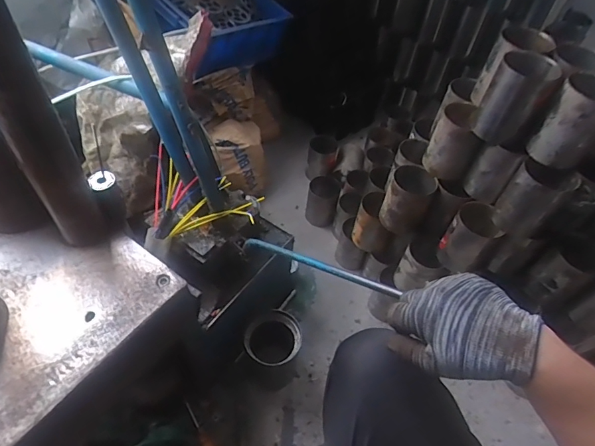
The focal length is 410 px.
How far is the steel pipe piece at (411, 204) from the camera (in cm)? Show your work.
Opposite edges: (421, 167), (393, 233)
True size: about 16.0 cm
Size in the image = sqrt((421 - 393)^2 + (233 - 167)^2) = 72 px
Depth = focal length * true size / size in the image = 410 * 16.0 / 72 = 91.1 cm
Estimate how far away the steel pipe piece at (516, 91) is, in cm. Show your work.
Opposite edges: (539, 54), (489, 145)
True size: about 18.3 cm
Size in the image = sqrt((539 - 489)^2 + (145 - 54)^2) = 104 px
Depth = focal length * true size / size in the image = 410 * 18.3 / 104 = 72.1 cm
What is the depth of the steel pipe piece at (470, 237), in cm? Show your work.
Opposite edges: (491, 206), (452, 273)
True size: about 15.8 cm
Size in the image = sqrt((491 - 452)^2 + (273 - 206)^2) = 78 px
Depth = focal length * true size / size in the image = 410 * 15.8 / 78 = 83.1 cm
